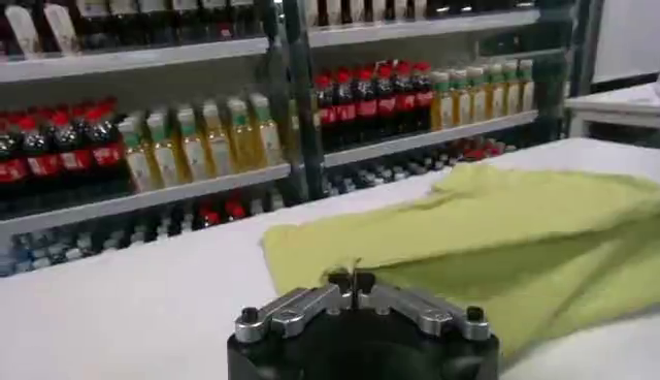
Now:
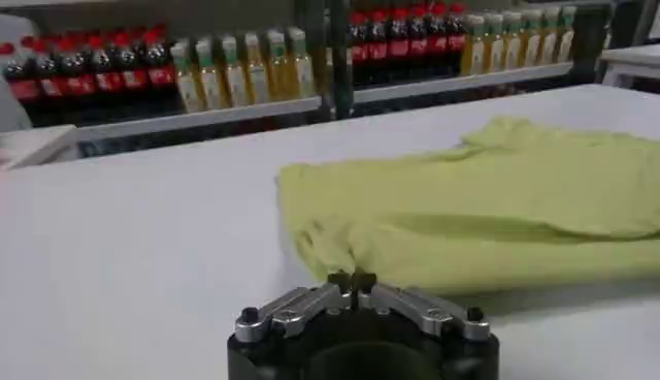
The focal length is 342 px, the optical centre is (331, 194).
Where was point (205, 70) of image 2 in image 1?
[159, 145]
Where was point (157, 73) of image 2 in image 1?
[102, 152]
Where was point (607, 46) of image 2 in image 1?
[568, 95]
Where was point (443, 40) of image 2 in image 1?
[412, 98]
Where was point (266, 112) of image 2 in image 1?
[230, 184]
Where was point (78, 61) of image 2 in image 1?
[6, 145]
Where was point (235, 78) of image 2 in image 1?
[194, 151]
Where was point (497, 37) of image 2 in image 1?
[463, 92]
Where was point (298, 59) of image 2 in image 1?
[262, 126]
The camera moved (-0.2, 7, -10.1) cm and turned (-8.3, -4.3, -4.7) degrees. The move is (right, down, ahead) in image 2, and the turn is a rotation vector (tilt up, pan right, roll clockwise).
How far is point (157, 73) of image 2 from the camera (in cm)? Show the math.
Match in image 1: (102, 152)
Lens distortion: small
Corrected for the turn = (102, 152) rotated by (8.3, 4.3, 4.7) degrees = (137, 86)
Parallax in x = 137 - 157 = -20 px
Pixels from centre = 137 - 331 = -194 px
Depth = (focal length × move right - pixels from centre × move ahead) / parallax = (342 × (-0.2) - (-194) × (-10.1)) / (-20) = (-68.4 - 1959.4) / (-20) = -2027.8 / (-20) = 101.4 cm
